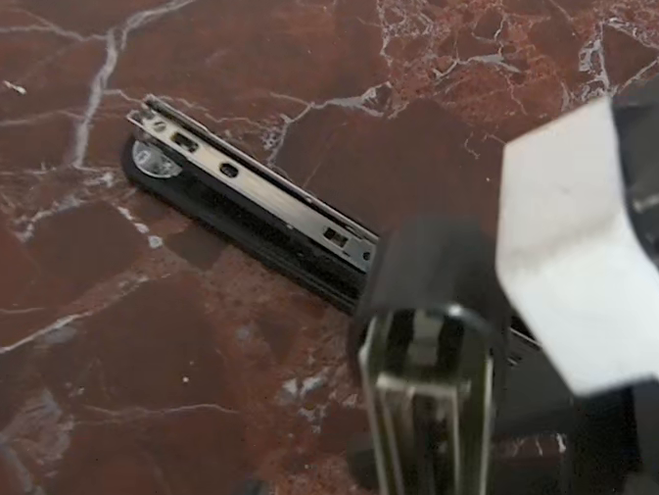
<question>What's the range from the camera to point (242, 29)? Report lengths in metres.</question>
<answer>0.375</answer>
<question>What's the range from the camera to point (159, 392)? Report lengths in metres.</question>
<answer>0.294</answer>
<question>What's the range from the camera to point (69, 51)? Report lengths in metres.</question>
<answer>0.367</answer>
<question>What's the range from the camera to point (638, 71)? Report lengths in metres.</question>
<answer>0.367</answer>
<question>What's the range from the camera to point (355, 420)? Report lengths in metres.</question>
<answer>0.288</answer>
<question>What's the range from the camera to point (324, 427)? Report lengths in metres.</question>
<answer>0.287</answer>
